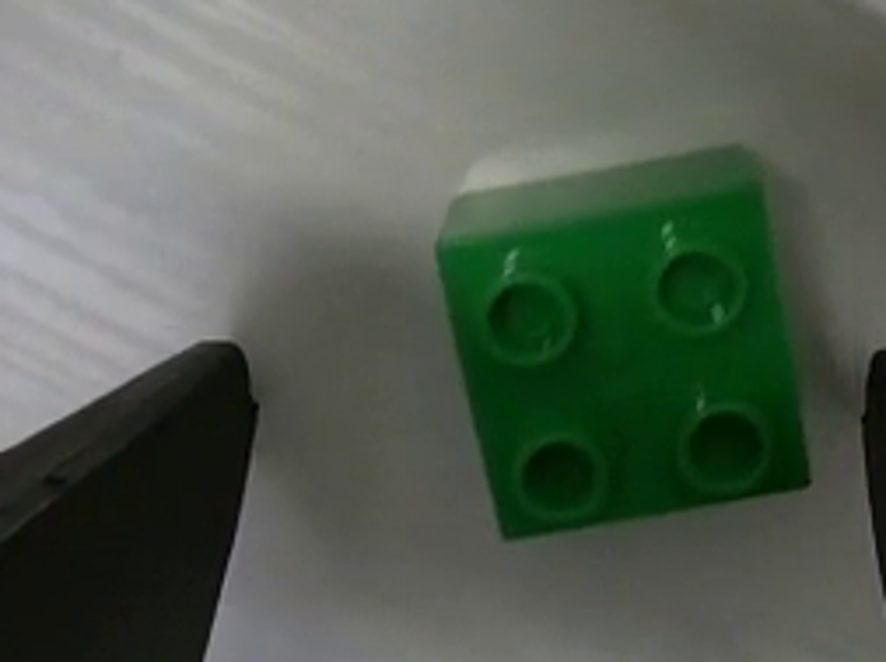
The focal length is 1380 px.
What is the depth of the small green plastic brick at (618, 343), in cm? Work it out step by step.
Real span ~ 3.0 cm
Edges: (464, 371), (781, 315)
Apparent span = sqrt((781 - 464)**2 + (371 - 315)**2) = 322 px
Depth = focal length * real span / apparent span = 1380 * 3.0 / 322 = 12.9 cm
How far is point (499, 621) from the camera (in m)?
0.16
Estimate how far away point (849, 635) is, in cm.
15.7
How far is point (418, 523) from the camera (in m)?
0.15
